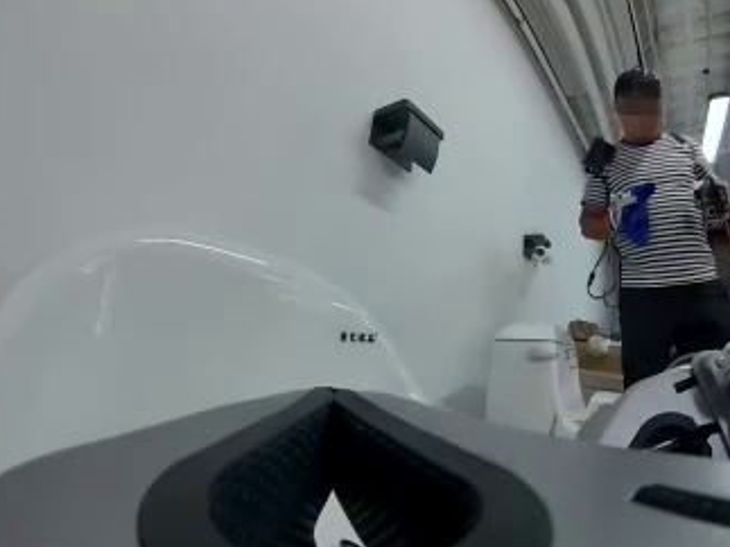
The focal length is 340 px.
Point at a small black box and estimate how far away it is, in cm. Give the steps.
Location: (407, 129)
Endpoints: (373, 112), (438, 158)
Size in pixels = √((438 − 373)² + (158 − 112)²) = 80 px
True size ≈ 19.8 cm
Distance = focal length × true size ÷ size in pixels = 340 × 19.8 ÷ 80 = 84.2 cm
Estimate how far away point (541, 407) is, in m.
0.72
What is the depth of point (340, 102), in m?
0.77
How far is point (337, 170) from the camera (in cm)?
73.8
